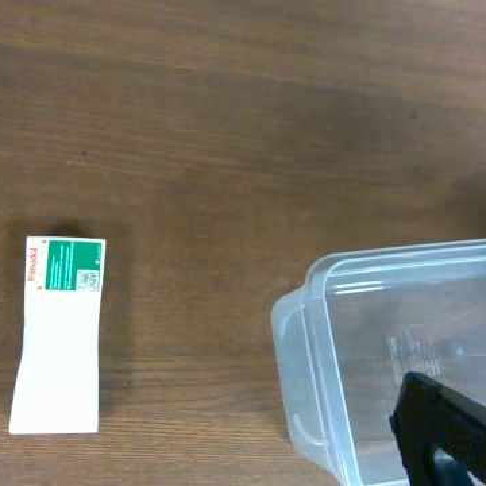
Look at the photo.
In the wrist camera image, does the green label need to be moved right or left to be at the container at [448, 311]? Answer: Right
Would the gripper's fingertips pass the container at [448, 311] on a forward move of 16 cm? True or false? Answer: False
